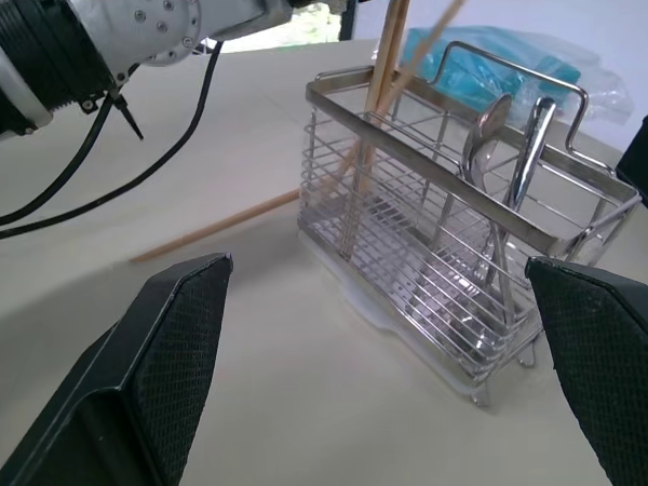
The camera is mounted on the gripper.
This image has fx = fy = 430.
How much extra distance from the camera does point 390,86 have compared with point 498,254, in centimeters? 8.1 centimeters
Give me the depth of the metal spoon at 473,150. In centimeters, please. 23.5 centimeters
Which sits further from the lens, point 37,35 or point 176,399? point 37,35
From the camera's point of view, is point 175,239 or point 435,429 farther away? point 175,239
depth of point 295,306
In centimeters, please. 32.2 centimeters
How far do you reckon point 295,306 is from the metal spoon at 473,150, in centimeters? 16.8 centimeters
Point 390,86 and point 498,254: distance, in centimeters? 15.1 centimeters
